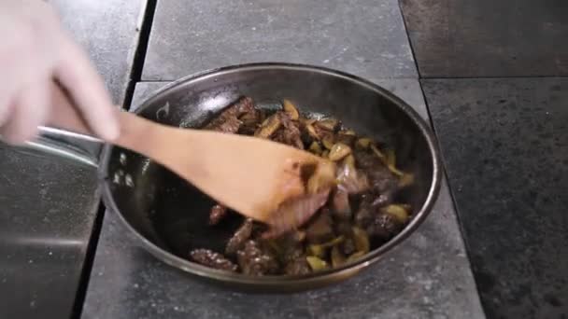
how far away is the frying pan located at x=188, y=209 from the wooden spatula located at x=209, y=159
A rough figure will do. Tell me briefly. 6 cm or so.
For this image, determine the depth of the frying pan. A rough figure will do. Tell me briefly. Approximately 81 cm.
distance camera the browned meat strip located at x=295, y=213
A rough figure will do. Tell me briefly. Roughly 77 cm.
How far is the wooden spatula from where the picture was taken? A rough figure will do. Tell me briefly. Roughly 78 cm from the viewpoint.
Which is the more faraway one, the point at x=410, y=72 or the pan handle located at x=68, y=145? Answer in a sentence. It's the point at x=410, y=72.
